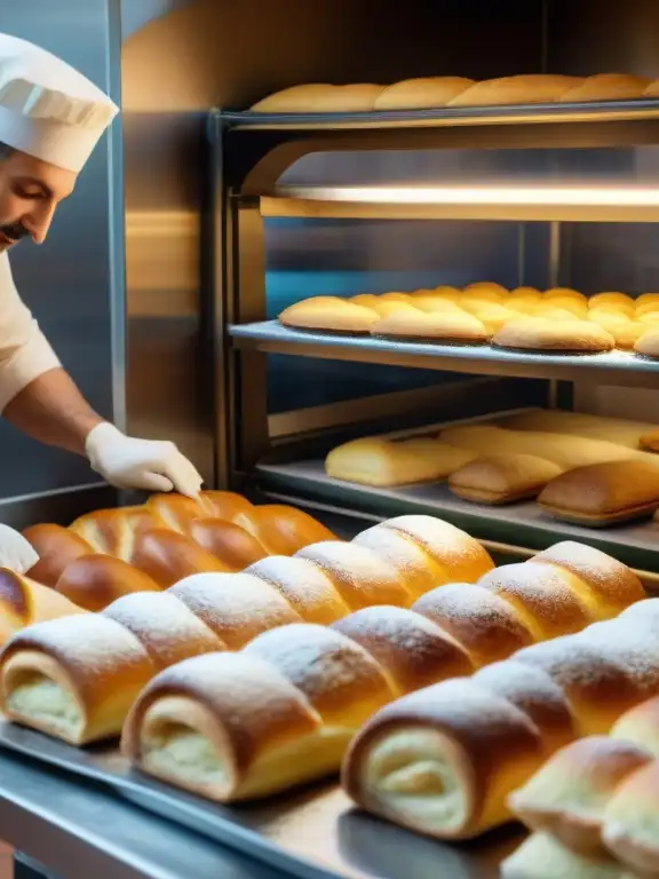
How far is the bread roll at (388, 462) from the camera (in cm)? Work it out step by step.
Endpoints: (324, 460), (452, 466)
Actual size ≈ 25.1 cm
Apparent size = √((452 - 324)² + (466 - 460)²) = 128 px
Focal length ≈ 1410 px
Depth = focal length × actual size / apparent size = 1410 × 25.1 / 128 = 276.5 cm
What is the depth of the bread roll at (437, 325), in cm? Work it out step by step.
Endpoints: (372, 326), (489, 333)
Actual size ≈ 21.0 cm
Apparent size = √((489 - 372)² + (333 - 326)²) = 117 px
Depth = focal length × actual size / apparent size = 1410 × 21.0 / 117 = 253.1 cm
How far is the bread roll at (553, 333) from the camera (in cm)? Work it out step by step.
Endpoints: (492, 336), (615, 341)
Actual size ≈ 20.6 cm
Apparent size = √((615 - 492)² + (341 - 336)²) = 123 px
Depth = focal length × actual size / apparent size = 1410 × 20.6 / 123 = 236.1 cm
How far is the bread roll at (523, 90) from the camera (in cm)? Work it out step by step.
Endpoints: (460, 93), (574, 86)
Actual size ≈ 20.5 cm
Apparent size = √((574 - 460)² + (93 - 86)²) = 114 px
Depth = focal length × actual size / apparent size = 1410 × 20.5 / 114 = 253.6 cm
